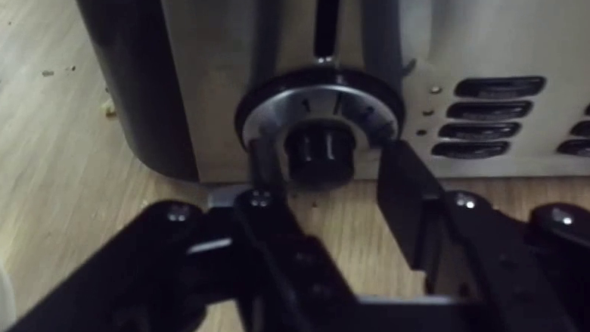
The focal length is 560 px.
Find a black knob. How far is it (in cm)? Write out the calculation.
Pixel: (318, 145)
Endpoints: (320, 121), (320, 190)
Span in the image = 190 - 121 = 69 px
True span ≈ 2.1 cm
Distance from the camera = focal length * true span / span in the image = 560 * 2.1 / 69 = 17.0 cm
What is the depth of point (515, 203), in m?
0.200
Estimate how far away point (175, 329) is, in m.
0.117
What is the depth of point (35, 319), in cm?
8.8
